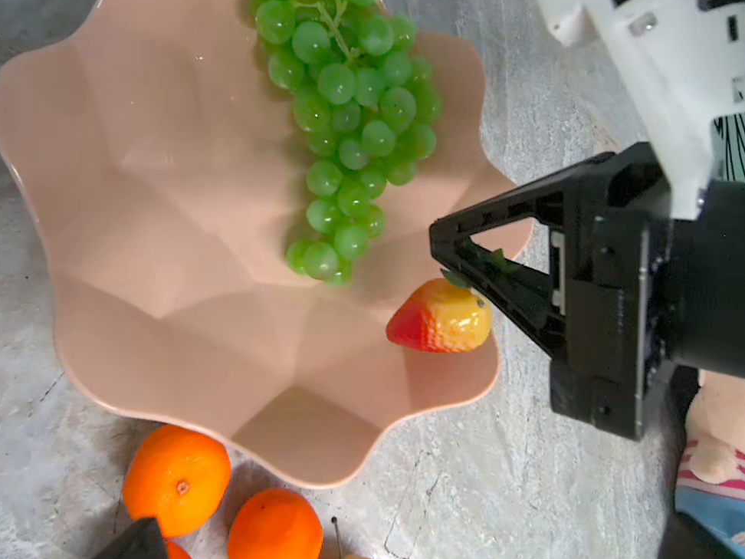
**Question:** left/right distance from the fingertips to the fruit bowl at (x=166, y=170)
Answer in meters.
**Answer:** left by 0.118 m

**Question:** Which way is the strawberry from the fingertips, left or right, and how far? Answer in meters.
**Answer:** right by 0.013 m

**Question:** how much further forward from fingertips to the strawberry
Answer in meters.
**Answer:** approx. 0.123 m

